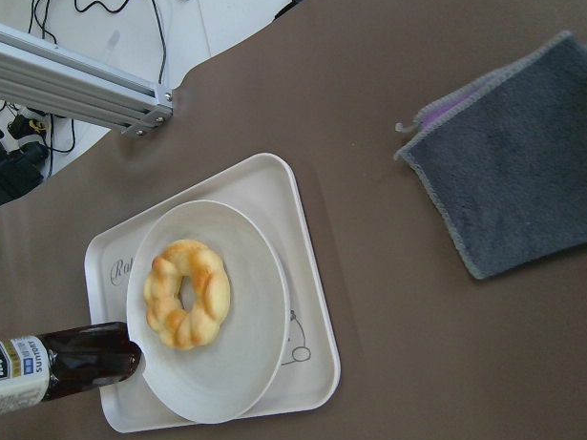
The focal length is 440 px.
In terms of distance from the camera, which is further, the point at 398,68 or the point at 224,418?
the point at 224,418

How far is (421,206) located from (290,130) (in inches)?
5.46

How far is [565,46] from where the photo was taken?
0.900 feet

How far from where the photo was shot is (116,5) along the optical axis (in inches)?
29.17

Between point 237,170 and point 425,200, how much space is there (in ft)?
0.593

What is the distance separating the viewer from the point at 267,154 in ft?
1.301

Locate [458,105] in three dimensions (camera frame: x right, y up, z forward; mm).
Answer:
(116, 80, 308)

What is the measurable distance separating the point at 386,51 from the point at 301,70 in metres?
0.080

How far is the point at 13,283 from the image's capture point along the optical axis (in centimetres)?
65.2

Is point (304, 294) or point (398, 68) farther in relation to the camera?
point (304, 294)

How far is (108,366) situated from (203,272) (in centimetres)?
13.3

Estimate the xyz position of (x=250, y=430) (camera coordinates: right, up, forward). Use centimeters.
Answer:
(-3.8, -18.9, 39.7)

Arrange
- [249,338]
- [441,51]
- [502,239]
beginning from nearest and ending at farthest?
[502,239] < [441,51] < [249,338]

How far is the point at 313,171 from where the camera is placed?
380mm

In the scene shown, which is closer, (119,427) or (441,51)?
(441,51)

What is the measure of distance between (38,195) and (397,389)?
21.94 inches

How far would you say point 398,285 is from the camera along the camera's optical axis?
331 mm

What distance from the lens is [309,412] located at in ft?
1.198

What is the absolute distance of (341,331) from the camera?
0.354 m

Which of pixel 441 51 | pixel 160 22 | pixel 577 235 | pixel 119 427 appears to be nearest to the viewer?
pixel 577 235

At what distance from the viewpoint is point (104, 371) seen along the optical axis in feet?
1.387

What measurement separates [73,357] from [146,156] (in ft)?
0.733

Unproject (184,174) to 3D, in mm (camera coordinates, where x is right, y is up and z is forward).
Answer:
(-115, 48, 466)
